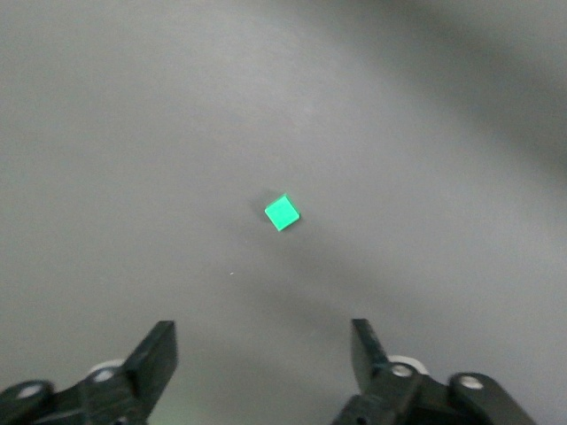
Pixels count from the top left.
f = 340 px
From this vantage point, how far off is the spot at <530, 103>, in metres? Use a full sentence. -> From the lens, the spot at <530, 103> is about 0.462 m away.
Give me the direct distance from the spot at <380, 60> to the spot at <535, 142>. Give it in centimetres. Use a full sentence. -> A straight line from the spot at <380, 60> to the spot at <535, 142> would be 24.4 cm long.
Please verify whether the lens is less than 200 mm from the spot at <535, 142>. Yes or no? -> No
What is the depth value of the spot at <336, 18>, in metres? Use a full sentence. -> In camera coordinates, the spot at <336, 18> has a depth of 0.453 m.
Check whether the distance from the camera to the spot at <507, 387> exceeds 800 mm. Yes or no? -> No
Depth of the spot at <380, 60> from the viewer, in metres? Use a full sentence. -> From the viewpoint of this photo, the spot at <380, 60> is 0.461 m away.
